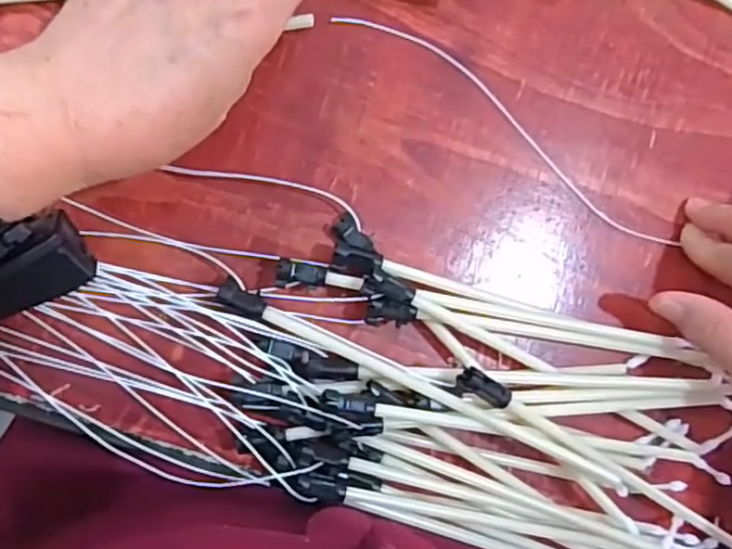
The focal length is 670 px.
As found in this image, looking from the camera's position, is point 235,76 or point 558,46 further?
point 558,46

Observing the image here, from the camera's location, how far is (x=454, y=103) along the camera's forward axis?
0.348m

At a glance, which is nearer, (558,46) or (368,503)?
(368,503)

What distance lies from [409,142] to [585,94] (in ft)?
0.321

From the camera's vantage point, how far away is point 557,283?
14.12 inches

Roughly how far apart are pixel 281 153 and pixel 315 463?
0.489 feet

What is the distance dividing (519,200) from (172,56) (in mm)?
189

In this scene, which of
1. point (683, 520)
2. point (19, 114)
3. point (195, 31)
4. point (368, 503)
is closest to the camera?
point (19, 114)

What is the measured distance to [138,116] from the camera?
0.238 metres

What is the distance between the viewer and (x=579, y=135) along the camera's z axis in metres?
0.362

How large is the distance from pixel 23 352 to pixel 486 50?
0.271 m

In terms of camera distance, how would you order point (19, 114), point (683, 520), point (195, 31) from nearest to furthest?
point (19, 114) → point (195, 31) → point (683, 520)

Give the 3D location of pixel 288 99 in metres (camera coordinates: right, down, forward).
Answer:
(-0.039, -0.086, 0.332)

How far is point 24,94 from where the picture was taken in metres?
0.225

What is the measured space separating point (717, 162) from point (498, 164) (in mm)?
122

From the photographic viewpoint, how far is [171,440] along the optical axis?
31.9 cm

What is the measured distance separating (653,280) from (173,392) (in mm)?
253

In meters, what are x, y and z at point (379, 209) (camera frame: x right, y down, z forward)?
(0.006, -0.033, 0.340)

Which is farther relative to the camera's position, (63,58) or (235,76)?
(235,76)

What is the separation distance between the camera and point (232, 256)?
12.80 inches

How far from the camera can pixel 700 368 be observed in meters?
0.359

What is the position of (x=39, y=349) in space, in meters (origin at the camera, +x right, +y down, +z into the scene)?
(-0.154, 0.035, 0.307)

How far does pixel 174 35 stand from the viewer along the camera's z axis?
24.3 centimetres
